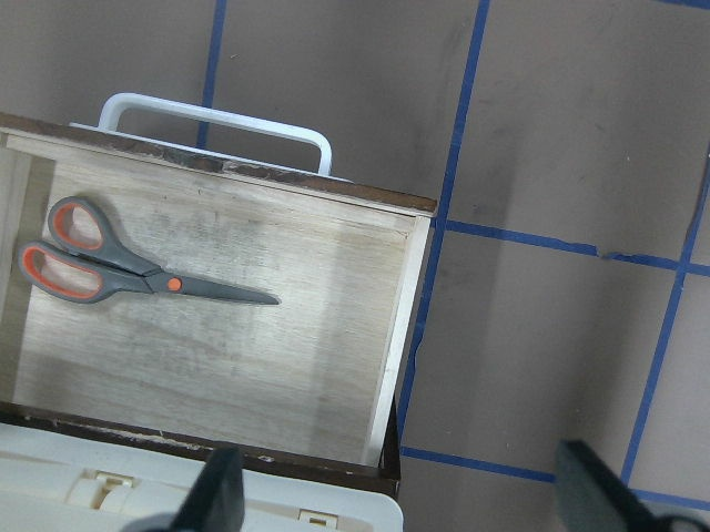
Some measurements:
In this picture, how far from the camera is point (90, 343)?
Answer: The camera is 40.2 centimeters from point (90, 343).
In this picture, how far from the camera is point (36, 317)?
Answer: The camera is 40.2 centimeters from point (36, 317).
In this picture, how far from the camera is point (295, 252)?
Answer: The camera is 39.8 centimeters from point (295, 252).
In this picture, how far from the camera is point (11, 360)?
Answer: The camera is 40.3 centimeters from point (11, 360).
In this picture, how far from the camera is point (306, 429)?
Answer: The camera is 40.1 centimeters from point (306, 429).
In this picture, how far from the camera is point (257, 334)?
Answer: The camera is 39.9 centimeters from point (257, 334).
